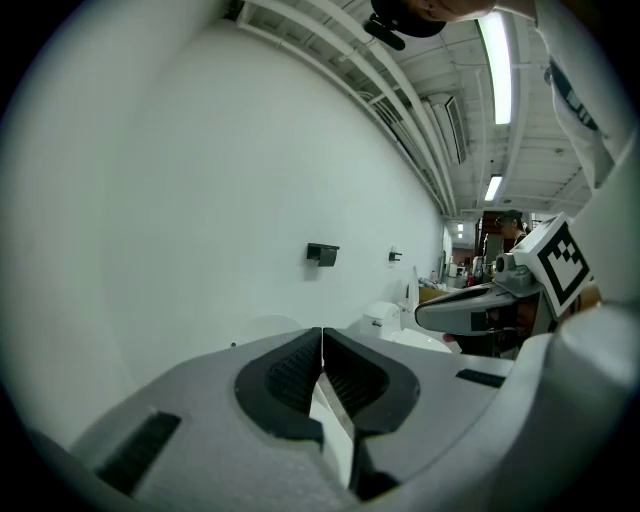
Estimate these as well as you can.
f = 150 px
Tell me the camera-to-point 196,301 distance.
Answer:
Maybe 543 millimetres.
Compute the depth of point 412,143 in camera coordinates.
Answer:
That's 1507 millimetres.
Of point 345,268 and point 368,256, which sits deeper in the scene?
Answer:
Point 368,256 is further.
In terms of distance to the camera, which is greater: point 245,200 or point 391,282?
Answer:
Point 391,282 is farther.
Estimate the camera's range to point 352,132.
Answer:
Estimated at 1042 millimetres.
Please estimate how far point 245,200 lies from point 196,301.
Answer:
About 507 millimetres, straight-line.
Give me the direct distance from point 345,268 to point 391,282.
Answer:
They're about 926 millimetres apart.
